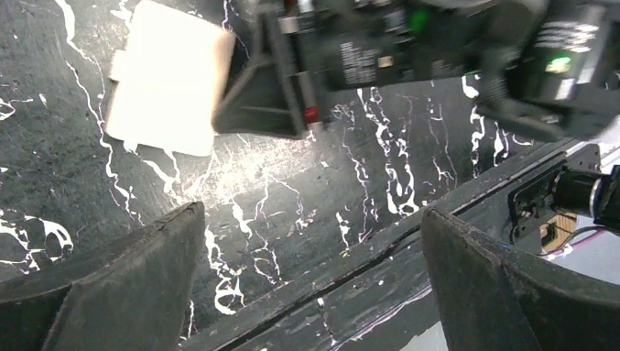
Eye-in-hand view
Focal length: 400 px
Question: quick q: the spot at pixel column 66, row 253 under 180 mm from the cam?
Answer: No

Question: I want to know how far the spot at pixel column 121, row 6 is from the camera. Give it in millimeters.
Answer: Approximately 297 mm

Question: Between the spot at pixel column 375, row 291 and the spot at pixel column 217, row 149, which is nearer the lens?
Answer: The spot at pixel column 217, row 149

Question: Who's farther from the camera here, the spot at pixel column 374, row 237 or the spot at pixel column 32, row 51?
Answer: The spot at pixel column 374, row 237

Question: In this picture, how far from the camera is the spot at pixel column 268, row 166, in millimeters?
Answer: Approximately 371 mm

